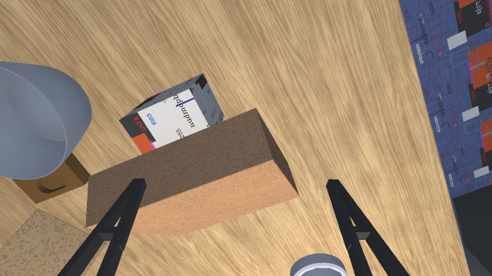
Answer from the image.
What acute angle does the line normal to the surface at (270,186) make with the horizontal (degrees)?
52 degrees

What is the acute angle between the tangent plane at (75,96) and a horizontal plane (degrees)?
76 degrees

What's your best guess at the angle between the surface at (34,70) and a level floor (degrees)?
78 degrees

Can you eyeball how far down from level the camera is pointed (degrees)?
65 degrees

